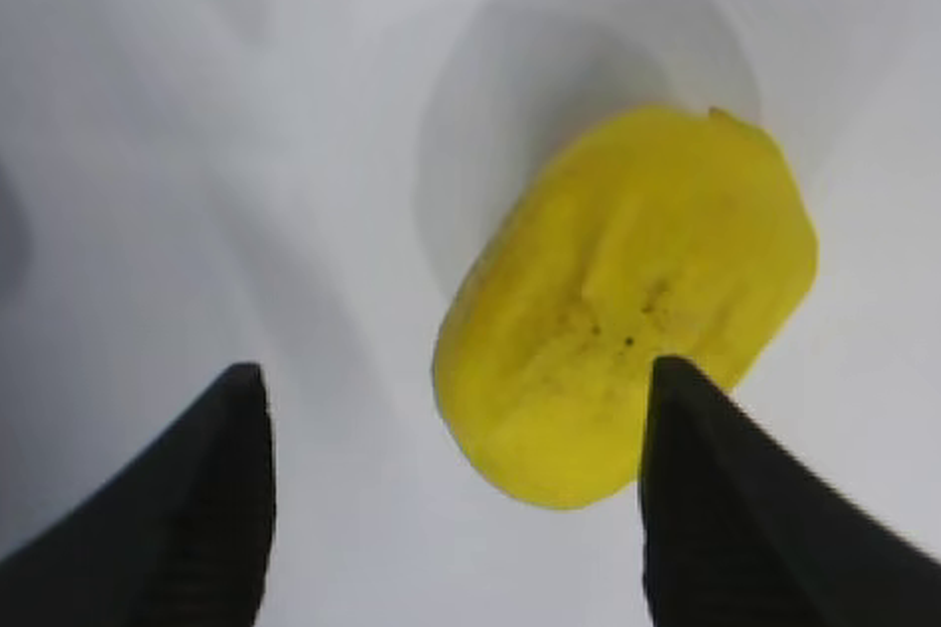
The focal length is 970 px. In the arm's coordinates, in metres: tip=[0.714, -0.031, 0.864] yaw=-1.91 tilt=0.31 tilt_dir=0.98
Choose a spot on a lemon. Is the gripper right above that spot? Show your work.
Lemon: pixel (660, 239)
Going straight down, the gripper lands at: (504, 324)
Gap right in the image ≈ 0.022 m
Gap up in the image ≈ 0.015 m
Image right, in the arm's axes = (cos(yaw), sin(yaw)) = (cos(-1.91), sin(-1.91)) = (-0.333, -0.943)
Image up, in the arm's axes = (-sin(yaw), cos(yaw)) = (0.943, -0.333)
Move = gap right * image right + gap up * image up = 0.022 * (-0.333, -0.943) + 0.015 * (0.943, -0.333) = (0.007, -0.026) m
Target = tip + move = (0.714, -0.031) + (0.007, -0.026) = (0.721, -0.057) m
Length of the move = sqrt(0.007^2 + (-0.026)^2) = 0.027 m
Lined up (within 0.02 m)? 0.027 >= 0.02, so no
